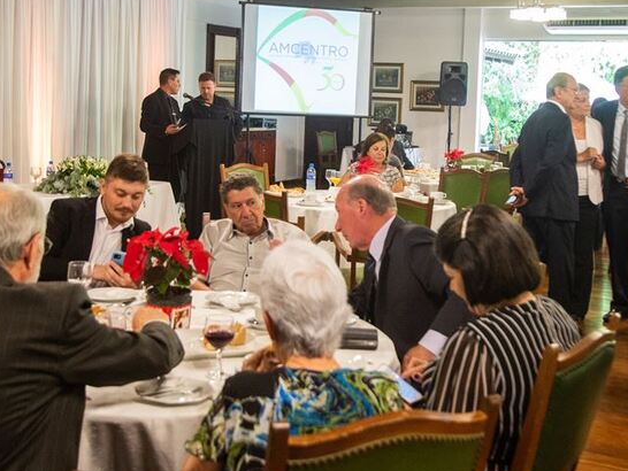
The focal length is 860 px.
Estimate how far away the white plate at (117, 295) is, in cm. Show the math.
Edge pixels: (88, 294), (140, 295)
True size ≈ 19.0 cm
Size in pixels = √((140 − 88)² + (295 − 294)²) = 52 px
Distance from the camera = focal length × true size ÷ size in pixels = 860 × 19.0 ÷ 52 = 314.2 cm
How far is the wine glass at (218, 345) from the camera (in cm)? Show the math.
Edge pixels: (211, 322), (221, 382)
True size ≈ 17.0 cm
Size in pixels = √((221 − 211)² + (382 − 322)²) = 61 px
Distance from the camera = focal length × true size ÷ size in pixels = 860 × 17.0 ÷ 61 = 239.7 cm
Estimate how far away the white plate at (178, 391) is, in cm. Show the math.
Edge pixels: (135, 391), (213, 391)
True size ≈ 20.2 cm
Size in pixels = 213 − 135 = 78 px
Distance from the camera = focal length × true size ÷ size in pixels = 860 × 20.2 ÷ 78 = 222.7 cm
